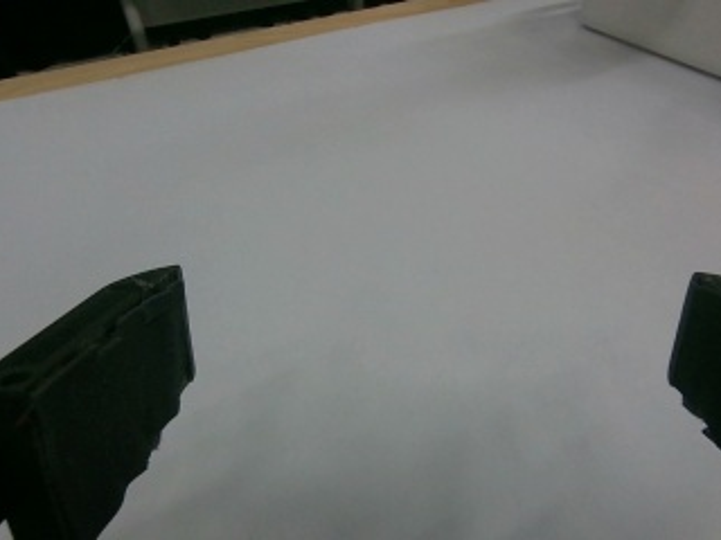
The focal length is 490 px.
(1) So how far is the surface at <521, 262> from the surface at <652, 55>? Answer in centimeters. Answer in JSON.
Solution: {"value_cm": 29.1}
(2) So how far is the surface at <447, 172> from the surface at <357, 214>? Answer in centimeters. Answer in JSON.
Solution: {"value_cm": 6.2}
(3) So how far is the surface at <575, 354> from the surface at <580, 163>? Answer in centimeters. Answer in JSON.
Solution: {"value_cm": 13.9}
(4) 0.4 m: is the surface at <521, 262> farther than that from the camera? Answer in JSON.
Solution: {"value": false}
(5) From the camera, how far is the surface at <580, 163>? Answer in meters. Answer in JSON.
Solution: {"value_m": 0.274}
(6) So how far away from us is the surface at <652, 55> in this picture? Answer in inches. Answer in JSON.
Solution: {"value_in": 15.1}
